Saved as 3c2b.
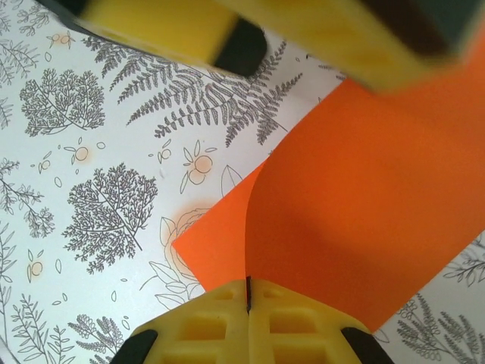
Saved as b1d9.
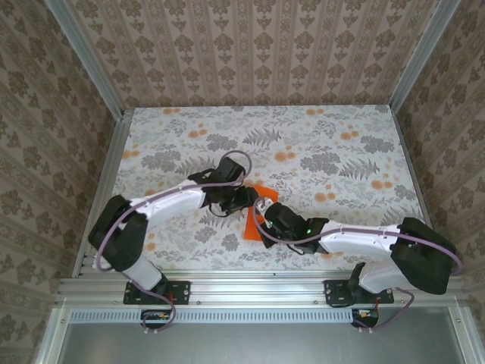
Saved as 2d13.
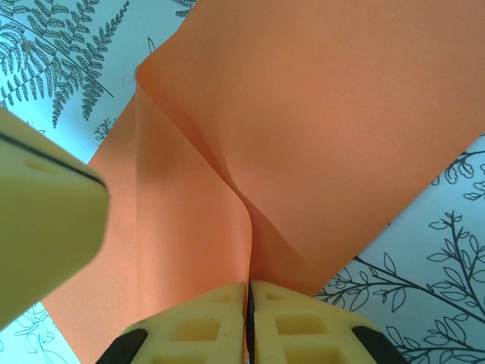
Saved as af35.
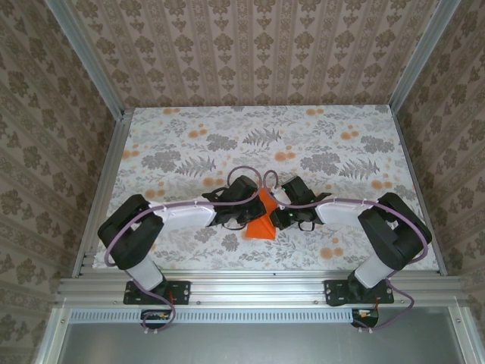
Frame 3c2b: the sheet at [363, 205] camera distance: 13.6 cm.
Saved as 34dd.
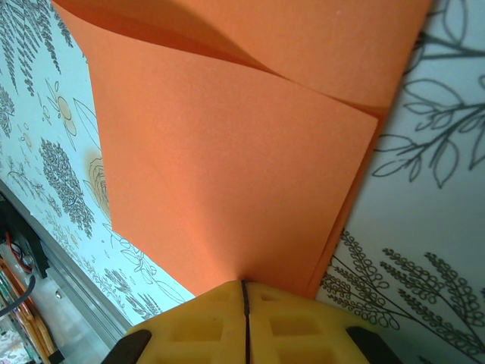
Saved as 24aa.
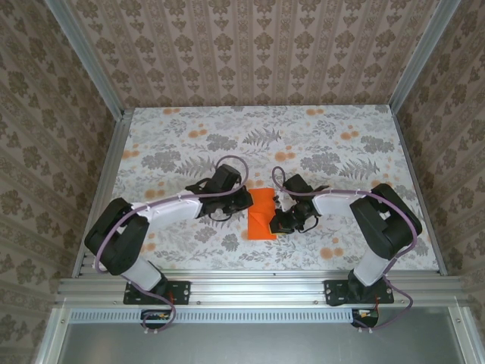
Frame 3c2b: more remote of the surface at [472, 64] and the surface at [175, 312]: The surface at [472, 64].
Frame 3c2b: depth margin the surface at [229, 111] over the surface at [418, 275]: 4.4 cm.
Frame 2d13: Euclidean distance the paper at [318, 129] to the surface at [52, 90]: 11.8 cm.
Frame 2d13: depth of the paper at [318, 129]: 8.8 cm.
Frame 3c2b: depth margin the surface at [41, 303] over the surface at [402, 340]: 3.5 cm.
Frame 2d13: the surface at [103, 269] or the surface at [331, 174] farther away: The surface at [103, 269].
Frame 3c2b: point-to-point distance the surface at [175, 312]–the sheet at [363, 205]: 10.0 cm.
